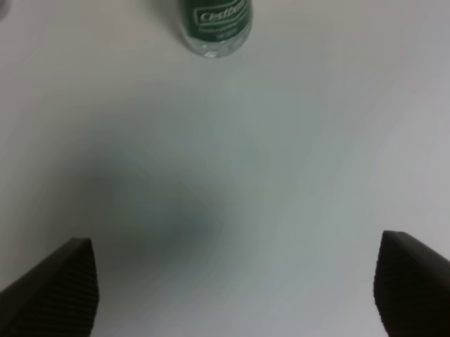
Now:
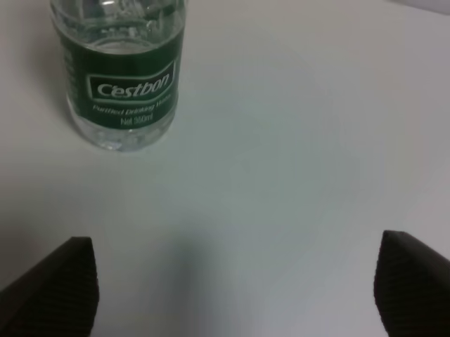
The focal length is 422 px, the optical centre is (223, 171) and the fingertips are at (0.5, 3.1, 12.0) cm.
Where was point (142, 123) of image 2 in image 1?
[230, 35]
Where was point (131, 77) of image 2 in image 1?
[221, 6]
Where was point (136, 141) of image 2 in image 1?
[227, 49]
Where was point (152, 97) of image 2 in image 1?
[235, 16]
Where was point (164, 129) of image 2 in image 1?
[246, 37]
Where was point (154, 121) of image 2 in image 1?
[238, 32]
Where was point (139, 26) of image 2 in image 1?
out of view
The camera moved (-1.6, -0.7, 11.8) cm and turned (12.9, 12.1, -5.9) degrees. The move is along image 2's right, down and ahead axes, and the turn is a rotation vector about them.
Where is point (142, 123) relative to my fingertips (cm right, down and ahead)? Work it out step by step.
Same point in image 1: (230, 35)
Lens distortion: small
Corrected for the turn = (230, 35) rotated by (-12.9, -12.1, 5.9) degrees = (150, 130)
Parallax in x = 150 - 142 = 8 px, too small to triangulate
Depth: about 22.4 cm
Right of the camera = (x - centre x) * depth / focal length = (142 - 223) * 22.4 / 422 = -4.3 cm
Down from the camera = (y - centre y) * depth / focal length = (123 - 171) * 22.4 / 422 = -2.5 cm
Offset = (right, down, depth) - fingertips = (-4.3, -2.5, 22.4) - (0.5, 3.1, 12.0) = (-4.8, -5.6, 10.4) cm
Would closing now pinch that exact spot? no
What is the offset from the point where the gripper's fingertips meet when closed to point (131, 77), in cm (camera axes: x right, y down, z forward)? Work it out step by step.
Same point in image 1: (221, 6)
Lens distortion: small, but the parallax is too slight for a reliable depth
Depth: about 19.2 cm
Right of the camera = (x - centre x) * depth / focal length = (131 - 223) * 19.2 / 422 = -4.2 cm
Down from the camera = (y - centre y) * depth / focal length = (77 - 171) * 19.2 / 422 = -4.3 cm
Offset = (right, down, depth) - fingertips = (-4.2, -4.3, 19.2) - (0.5, 3.1, 12.0) = (-4.7, -7.4, 7.2) cm
Would closing now pinch that exact spot? no
